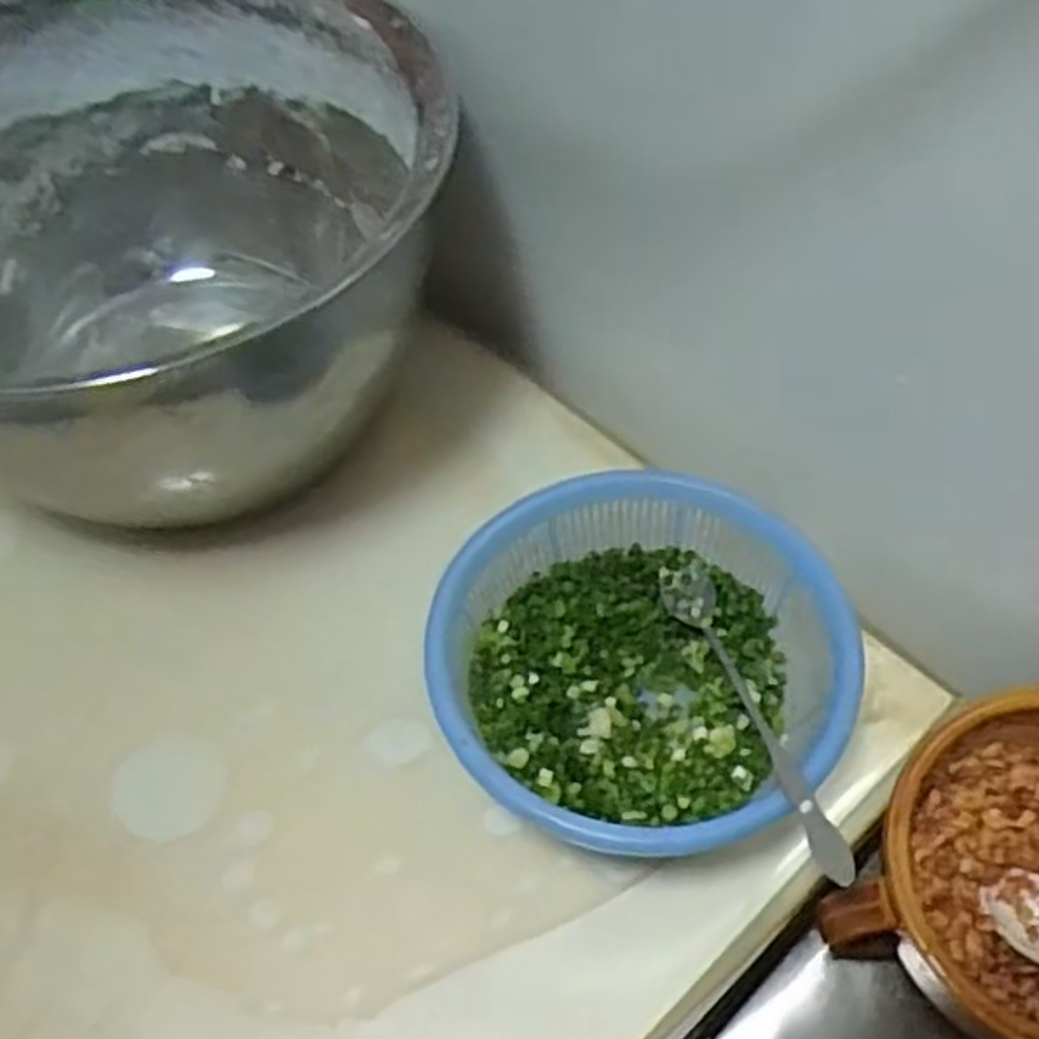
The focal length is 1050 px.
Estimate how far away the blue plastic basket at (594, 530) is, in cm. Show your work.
Edges: (424, 665), (865, 665)
True span ≈ 19.9 cm
Span in pixels = 865 - 424 = 441 px
Distance = focal length · true span / span in pixels = 1050 · 19.9 / 441 = 47.4 cm
